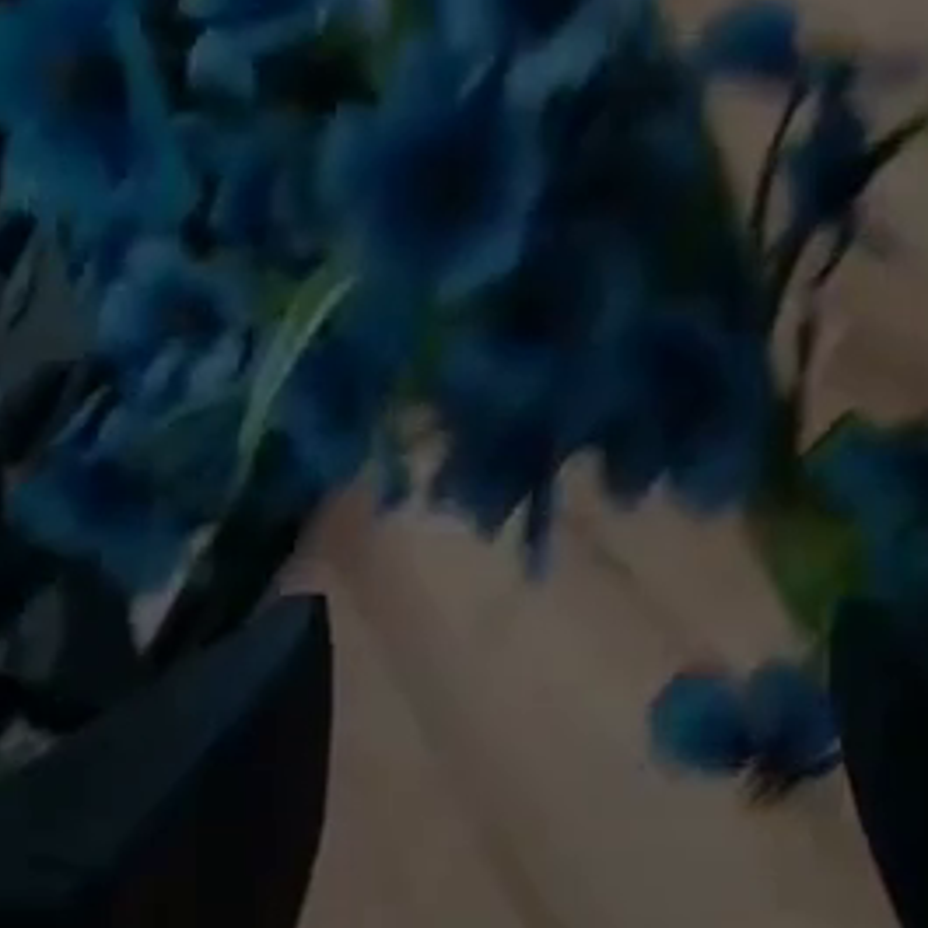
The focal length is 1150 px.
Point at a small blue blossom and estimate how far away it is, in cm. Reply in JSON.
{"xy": [432, 159], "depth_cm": 16.1}
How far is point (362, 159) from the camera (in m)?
0.16
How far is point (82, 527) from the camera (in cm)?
19.0
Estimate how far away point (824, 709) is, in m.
0.16
